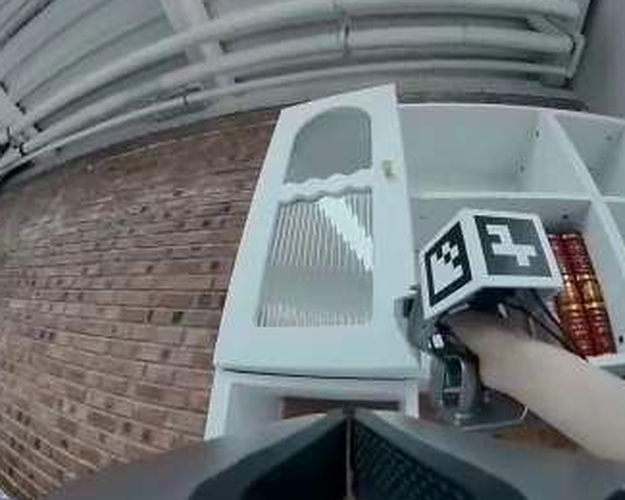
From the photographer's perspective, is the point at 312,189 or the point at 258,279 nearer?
the point at 258,279

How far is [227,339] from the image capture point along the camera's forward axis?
429mm

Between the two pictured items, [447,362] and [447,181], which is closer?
[447,362]

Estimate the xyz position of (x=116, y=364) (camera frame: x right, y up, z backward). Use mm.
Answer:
(-640, -358, -817)

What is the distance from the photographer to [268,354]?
402mm

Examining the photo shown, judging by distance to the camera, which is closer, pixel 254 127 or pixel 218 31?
pixel 218 31

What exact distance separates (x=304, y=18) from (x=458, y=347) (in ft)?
4.393

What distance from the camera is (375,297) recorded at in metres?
0.408

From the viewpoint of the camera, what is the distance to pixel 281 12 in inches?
40.11

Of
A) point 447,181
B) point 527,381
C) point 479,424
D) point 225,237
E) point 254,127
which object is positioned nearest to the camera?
point 527,381

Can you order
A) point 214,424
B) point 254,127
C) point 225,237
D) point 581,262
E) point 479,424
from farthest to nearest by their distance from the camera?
point 254,127, point 225,237, point 581,262, point 214,424, point 479,424

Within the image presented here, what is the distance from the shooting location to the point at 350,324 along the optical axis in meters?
0.404

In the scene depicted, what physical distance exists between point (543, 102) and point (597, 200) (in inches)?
42.21

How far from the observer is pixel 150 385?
752 mm

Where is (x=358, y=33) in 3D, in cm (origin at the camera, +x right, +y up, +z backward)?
(17.5, 91.8, -106.6)

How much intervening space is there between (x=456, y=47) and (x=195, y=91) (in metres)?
1.293

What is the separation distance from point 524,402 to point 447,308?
0.090 m

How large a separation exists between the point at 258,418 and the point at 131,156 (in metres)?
1.666

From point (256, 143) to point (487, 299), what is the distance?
4.207ft

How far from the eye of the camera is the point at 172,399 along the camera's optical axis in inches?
28.20

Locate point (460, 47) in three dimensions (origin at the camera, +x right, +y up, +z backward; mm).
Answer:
(620, 900, -1032)

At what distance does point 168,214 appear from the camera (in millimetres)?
1153

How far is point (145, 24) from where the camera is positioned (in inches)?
55.45
